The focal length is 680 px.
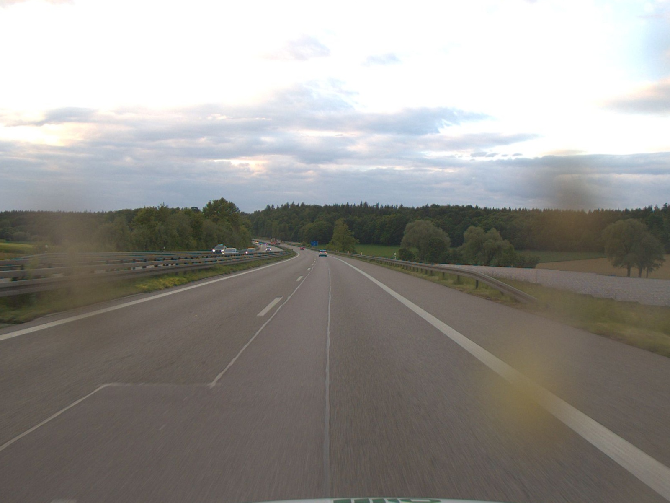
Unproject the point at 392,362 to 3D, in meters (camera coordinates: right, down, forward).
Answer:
(0.78, 1.44, 9.22)

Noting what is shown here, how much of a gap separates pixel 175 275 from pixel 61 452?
26821 millimetres

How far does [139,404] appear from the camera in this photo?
6642 mm

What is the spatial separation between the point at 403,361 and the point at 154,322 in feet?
21.5

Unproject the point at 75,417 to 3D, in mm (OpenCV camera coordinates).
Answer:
(-2333, 1426, 6156)

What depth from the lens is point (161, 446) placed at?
17.4 ft

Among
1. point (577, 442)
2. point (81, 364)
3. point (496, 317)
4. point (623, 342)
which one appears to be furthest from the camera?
point (496, 317)

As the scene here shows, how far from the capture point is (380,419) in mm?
6100

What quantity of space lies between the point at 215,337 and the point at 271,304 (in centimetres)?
689

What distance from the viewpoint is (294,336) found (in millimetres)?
11833

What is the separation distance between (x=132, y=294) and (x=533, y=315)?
12913 millimetres

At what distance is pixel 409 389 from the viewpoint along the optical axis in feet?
24.3

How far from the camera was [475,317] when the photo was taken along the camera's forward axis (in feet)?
51.3

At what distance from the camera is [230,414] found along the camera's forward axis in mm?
6289

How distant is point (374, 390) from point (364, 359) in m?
2.00

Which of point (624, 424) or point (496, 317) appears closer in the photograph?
point (624, 424)

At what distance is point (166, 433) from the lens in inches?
222

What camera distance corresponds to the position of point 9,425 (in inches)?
233

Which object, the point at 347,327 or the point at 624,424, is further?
the point at 347,327

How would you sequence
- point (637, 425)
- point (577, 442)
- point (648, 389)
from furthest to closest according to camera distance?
point (648, 389), point (637, 425), point (577, 442)

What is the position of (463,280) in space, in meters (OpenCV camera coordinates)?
(5.93, 1.29, 30.99)

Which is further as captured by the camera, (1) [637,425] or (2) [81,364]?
(2) [81,364]

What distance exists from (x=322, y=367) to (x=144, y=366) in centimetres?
230
